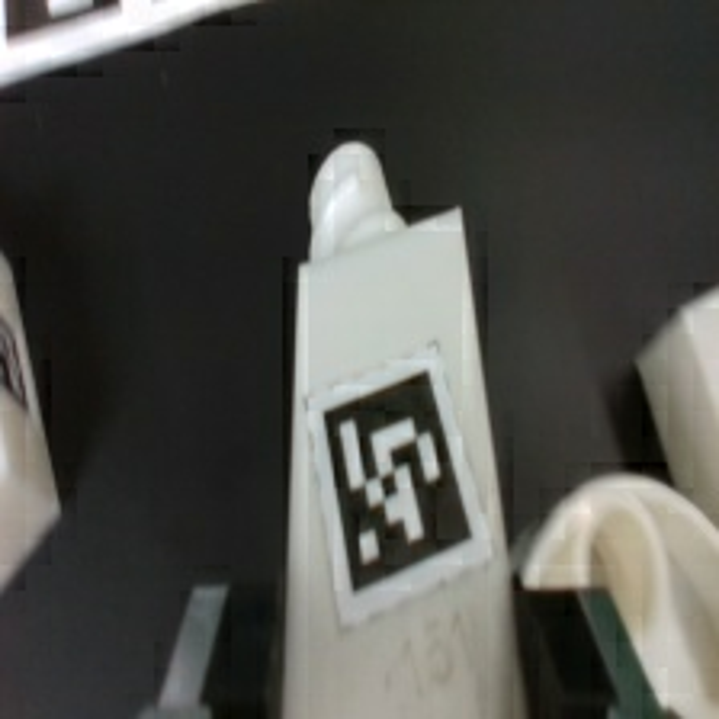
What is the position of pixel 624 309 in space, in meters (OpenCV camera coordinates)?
(0.114, -0.011, 0.224)

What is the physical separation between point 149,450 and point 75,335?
4.0 centimetres

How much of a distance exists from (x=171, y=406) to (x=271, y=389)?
0.123 feet

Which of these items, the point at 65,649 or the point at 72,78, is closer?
the point at 65,649

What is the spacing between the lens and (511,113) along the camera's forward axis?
240mm

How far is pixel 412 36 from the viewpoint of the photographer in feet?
0.801

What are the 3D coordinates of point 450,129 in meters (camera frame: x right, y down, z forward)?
(0.040, -0.058, 0.235)

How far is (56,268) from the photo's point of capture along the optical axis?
0.201 metres

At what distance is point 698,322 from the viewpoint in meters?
0.190

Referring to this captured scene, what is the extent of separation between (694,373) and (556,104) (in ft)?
0.313

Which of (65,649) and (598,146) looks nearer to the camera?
(65,649)

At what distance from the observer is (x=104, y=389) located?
0.635ft

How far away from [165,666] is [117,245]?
0.096m

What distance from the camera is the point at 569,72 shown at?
0.817 feet

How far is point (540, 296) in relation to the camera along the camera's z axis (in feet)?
0.725

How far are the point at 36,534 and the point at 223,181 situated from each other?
102 millimetres

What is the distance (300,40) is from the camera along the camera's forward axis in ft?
0.779

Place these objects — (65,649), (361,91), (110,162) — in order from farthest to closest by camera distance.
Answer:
(361,91), (110,162), (65,649)

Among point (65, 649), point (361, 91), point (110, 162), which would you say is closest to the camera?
point (65, 649)

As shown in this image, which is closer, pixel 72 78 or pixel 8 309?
pixel 8 309

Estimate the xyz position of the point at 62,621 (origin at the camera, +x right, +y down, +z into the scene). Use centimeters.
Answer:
(-10.4, 5.2, 17.6)

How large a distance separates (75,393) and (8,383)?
24mm

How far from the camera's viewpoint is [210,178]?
217 millimetres
